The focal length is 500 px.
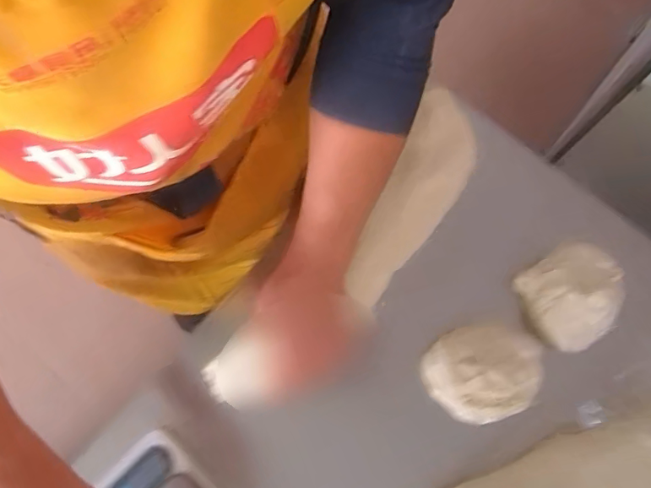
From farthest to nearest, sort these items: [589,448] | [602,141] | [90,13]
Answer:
[602,141], [589,448], [90,13]

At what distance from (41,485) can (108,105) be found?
233 millimetres

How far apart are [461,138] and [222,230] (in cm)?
27.3

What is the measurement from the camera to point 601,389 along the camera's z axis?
0.477 metres

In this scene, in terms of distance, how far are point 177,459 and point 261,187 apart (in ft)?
0.921

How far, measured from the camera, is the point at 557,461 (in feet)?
1.489

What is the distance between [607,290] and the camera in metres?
0.472

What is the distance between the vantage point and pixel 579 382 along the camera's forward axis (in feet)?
1.595

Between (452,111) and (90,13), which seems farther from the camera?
(452,111)

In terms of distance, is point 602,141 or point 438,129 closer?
point 438,129

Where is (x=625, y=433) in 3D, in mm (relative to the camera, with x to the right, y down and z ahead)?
(272, 172, 448)

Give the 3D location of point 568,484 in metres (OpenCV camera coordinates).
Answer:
(0.216, 0.213, 0.439)

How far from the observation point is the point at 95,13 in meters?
0.182

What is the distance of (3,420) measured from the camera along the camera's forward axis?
0.311 meters

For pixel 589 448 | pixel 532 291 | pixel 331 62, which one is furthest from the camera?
pixel 532 291

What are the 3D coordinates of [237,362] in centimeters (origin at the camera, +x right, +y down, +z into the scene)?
(-8.3, 11.2, 47.4)

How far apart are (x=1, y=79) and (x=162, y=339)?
0.567 m

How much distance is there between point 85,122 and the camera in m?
0.229

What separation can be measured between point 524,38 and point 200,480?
219.8 cm

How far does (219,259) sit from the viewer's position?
61.5 centimetres

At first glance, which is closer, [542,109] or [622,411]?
[622,411]

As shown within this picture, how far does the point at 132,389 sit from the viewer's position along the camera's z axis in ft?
2.108

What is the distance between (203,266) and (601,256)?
44.4cm
